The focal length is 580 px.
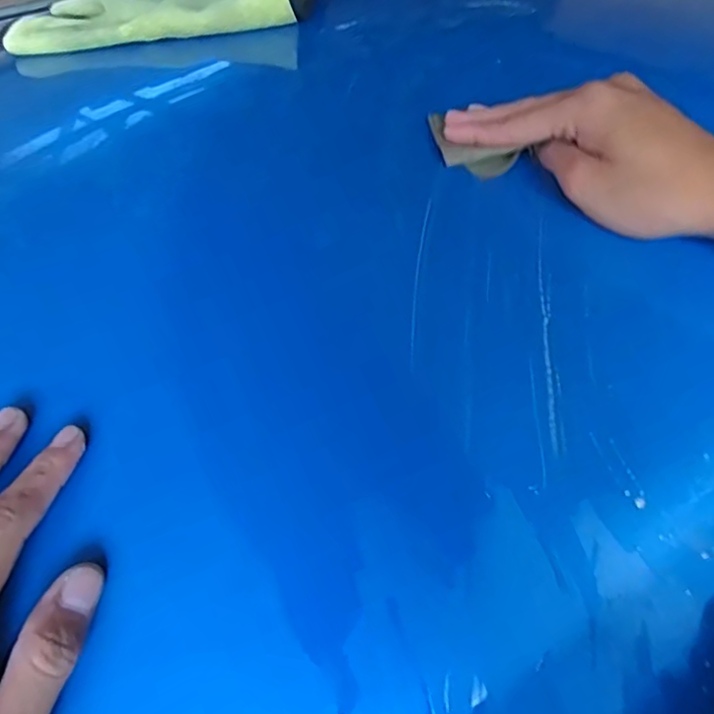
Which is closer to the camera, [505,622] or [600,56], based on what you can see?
[505,622]

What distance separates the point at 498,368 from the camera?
0.842 feet

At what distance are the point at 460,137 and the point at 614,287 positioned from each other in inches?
5.07

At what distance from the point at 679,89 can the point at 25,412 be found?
0.806 meters

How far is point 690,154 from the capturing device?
27.0 cm

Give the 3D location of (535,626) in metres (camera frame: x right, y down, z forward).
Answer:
(0.068, 0.103, 0.219)

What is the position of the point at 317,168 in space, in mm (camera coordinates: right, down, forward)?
(-24, -113, 345)

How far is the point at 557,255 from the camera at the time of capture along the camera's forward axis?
0.953 ft

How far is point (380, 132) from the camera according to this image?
14.21 inches

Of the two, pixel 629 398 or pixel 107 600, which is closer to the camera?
pixel 107 600

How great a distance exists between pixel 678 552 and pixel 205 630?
189 millimetres

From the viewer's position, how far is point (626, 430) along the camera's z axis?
250 millimetres

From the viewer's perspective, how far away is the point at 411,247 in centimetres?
29.2

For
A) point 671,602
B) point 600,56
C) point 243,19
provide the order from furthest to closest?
point 600,56
point 243,19
point 671,602

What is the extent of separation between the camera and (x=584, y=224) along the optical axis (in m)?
0.301

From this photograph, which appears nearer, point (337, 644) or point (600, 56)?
point (337, 644)

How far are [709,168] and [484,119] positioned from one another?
12.2cm

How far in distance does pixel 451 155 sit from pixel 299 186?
9.0 cm

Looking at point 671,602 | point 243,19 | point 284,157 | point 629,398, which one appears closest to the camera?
point 671,602

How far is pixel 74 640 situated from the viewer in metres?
0.188

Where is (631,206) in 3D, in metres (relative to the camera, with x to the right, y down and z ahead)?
(0.137, -0.075, 0.284)

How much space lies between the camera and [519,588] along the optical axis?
223mm

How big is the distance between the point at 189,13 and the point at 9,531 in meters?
0.466
